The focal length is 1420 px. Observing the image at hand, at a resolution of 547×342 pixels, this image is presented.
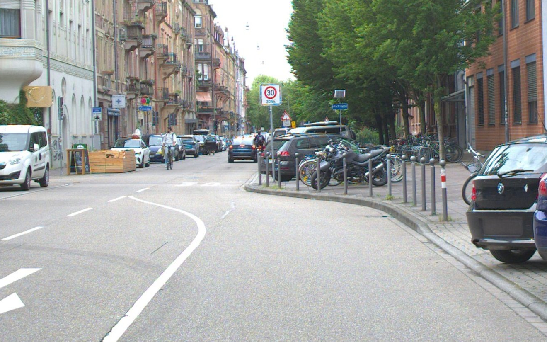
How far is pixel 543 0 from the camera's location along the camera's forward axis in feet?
173

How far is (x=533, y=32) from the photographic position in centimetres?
5367

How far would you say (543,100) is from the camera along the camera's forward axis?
173 ft

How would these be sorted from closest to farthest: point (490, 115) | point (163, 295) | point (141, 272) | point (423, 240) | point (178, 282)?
1. point (163, 295)
2. point (178, 282)
3. point (141, 272)
4. point (423, 240)
5. point (490, 115)

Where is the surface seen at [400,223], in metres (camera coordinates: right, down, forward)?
(2.14, 0.88, 23.95)

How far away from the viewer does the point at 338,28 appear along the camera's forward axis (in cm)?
6556

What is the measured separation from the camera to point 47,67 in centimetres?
5826

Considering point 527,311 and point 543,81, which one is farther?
point 543,81

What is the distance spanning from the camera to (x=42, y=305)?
41.1 feet

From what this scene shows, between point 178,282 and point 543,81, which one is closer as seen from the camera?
point 178,282

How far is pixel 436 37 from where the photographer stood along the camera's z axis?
2002 inches

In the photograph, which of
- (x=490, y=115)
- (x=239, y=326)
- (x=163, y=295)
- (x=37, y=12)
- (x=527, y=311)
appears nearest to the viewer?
(x=239, y=326)

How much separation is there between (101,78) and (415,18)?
31.3 m

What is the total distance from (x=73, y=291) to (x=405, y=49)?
3816cm

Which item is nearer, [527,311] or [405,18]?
[527,311]

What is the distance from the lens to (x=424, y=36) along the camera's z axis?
2156 inches

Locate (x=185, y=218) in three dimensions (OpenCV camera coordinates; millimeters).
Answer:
(-1565, 840, 25467)

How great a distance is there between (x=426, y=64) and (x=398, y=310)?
40.4 m

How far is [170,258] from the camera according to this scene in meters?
17.1

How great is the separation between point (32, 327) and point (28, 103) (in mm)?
48079

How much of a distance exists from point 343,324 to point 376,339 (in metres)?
0.88

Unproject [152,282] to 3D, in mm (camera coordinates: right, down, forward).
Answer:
(-1216, 1108, 14314)

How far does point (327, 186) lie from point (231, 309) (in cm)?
2338
